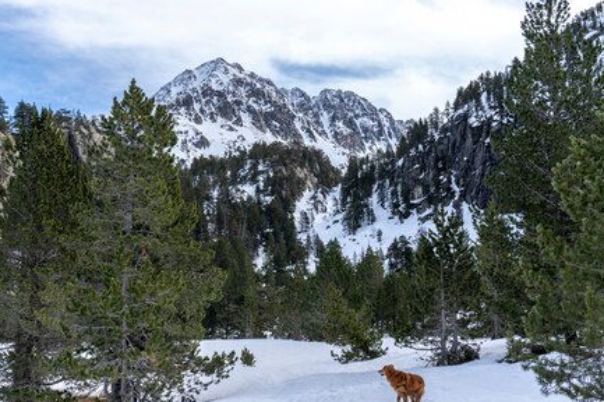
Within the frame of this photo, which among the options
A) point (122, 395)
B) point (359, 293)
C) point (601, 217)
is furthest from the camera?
point (359, 293)

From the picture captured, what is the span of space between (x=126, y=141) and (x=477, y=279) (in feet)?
54.0

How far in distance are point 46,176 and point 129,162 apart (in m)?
5.43

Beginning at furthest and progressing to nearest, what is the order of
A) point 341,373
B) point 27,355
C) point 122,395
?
point 341,373, point 27,355, point 122,395

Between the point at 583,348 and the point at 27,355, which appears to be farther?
the point at 27,355

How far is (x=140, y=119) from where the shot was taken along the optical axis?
17132mm

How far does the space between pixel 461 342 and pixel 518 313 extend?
372 inches

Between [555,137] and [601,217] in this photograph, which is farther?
[555,137]

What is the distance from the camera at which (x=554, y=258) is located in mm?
8835

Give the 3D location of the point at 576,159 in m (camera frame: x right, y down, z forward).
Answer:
(4.86, -0.72, 8.95)

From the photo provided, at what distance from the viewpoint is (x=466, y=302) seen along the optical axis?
912 inches

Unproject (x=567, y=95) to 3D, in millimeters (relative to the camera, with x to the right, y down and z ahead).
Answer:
(9276, -3676, 17767)

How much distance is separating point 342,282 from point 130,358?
121 ft

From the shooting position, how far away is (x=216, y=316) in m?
59.8

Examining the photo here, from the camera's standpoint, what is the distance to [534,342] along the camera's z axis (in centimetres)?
901

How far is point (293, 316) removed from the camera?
5808 centimetres

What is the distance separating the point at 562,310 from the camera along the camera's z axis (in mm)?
8594

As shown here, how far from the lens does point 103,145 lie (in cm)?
1676

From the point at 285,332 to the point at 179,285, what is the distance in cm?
4893

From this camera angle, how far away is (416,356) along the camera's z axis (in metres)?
30.1

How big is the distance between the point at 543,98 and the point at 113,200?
51.7ft

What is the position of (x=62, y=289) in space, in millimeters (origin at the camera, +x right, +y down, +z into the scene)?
(-7455, 2755, 15377)
